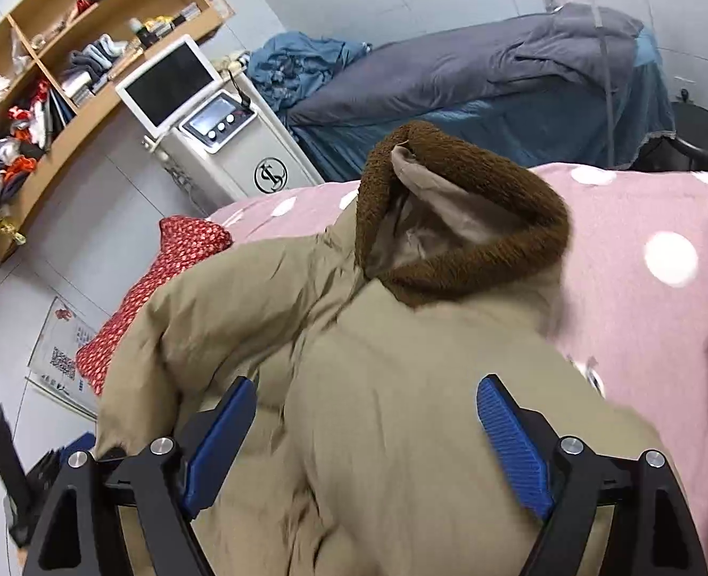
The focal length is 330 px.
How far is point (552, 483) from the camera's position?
2.32 inches

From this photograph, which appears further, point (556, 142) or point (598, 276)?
point (556, 142)

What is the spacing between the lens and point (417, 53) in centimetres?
104.6

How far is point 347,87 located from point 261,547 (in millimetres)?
1420

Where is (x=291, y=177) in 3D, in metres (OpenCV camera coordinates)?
(-0.238, -0.415, 1.183)

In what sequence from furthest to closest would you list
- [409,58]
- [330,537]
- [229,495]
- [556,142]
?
[409,58]
[556,142]
[229,495]
[330,537]

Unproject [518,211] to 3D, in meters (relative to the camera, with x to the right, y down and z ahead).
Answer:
(0.136, -0.064, 0.244)

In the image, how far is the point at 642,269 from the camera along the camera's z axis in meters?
0.228

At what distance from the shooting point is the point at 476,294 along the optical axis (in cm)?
25.4

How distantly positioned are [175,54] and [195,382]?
4.134ft

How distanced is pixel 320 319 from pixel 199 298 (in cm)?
11.4

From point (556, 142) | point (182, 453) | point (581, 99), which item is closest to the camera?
point (182, 453)

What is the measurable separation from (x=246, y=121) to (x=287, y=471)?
1.095 metres

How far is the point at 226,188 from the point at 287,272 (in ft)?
2.849

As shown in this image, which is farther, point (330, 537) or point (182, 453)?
point (330, 537)

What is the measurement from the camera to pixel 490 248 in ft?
0.789

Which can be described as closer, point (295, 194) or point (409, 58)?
point (295, 194)

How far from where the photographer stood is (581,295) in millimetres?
257

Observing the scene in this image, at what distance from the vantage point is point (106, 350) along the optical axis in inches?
20.78

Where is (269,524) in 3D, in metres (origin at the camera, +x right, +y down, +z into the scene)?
(-0.071, 0.192, 0.212)

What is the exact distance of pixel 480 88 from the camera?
0.699 m

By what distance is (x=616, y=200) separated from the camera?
0.943 feet

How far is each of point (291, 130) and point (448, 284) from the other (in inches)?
61.23
